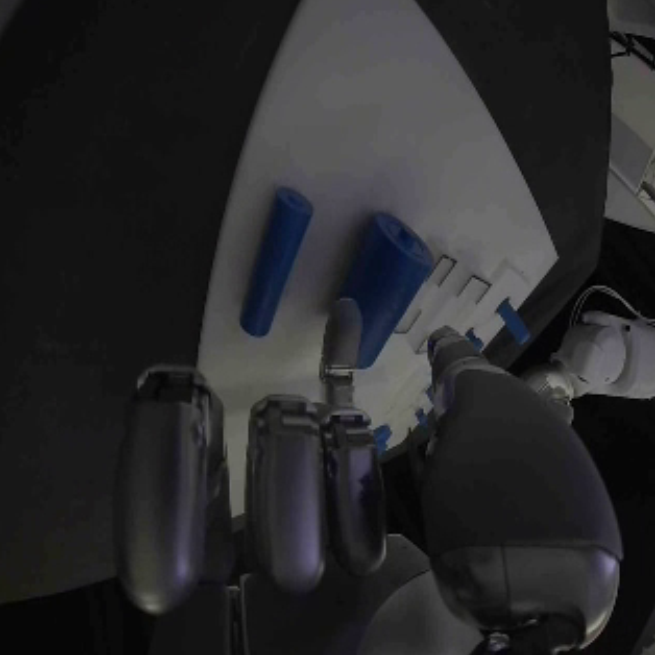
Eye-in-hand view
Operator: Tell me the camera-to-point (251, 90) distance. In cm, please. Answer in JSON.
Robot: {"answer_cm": 8}
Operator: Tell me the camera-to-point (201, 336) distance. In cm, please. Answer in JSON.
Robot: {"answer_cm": 13}
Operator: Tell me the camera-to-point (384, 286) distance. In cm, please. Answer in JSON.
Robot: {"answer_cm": 12}
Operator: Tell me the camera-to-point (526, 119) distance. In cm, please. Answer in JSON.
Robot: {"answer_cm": 12}
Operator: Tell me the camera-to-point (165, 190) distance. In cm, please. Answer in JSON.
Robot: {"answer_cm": 8}
